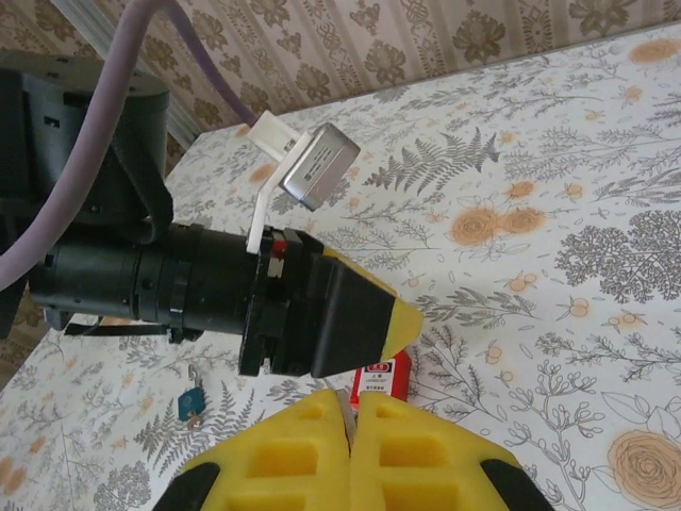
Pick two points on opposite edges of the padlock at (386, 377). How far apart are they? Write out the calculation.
True size ≈ 4.5 cm
Endpoints: (352, 384), (409, 374)
Size in the image = √((409 - 352)² + (384 - 374)²) = 58 px
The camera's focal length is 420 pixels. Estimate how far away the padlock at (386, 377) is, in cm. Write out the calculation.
Depth = focal length × true size / size in the image = 420 × 4.5 / 58 = 32.6 cm
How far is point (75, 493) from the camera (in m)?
0.408
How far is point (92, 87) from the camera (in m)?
0.162
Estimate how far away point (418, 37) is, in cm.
58.0
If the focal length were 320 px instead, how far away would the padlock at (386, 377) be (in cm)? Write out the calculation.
Depth = focal length × true size / size in the image = 320 × 4.5 / 58 = 24.8 cm
